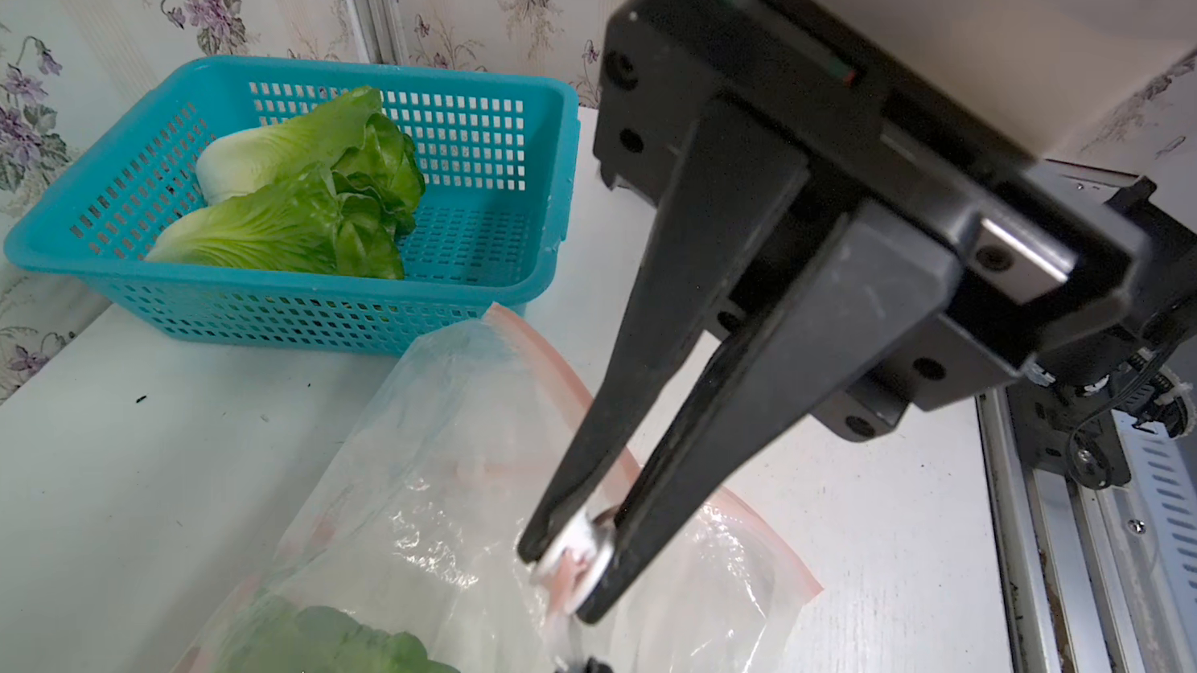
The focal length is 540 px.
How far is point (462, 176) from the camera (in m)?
0.534
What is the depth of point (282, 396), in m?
0.410
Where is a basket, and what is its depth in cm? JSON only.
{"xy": [492, 128], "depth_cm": 50.4}
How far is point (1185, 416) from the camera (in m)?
0.419
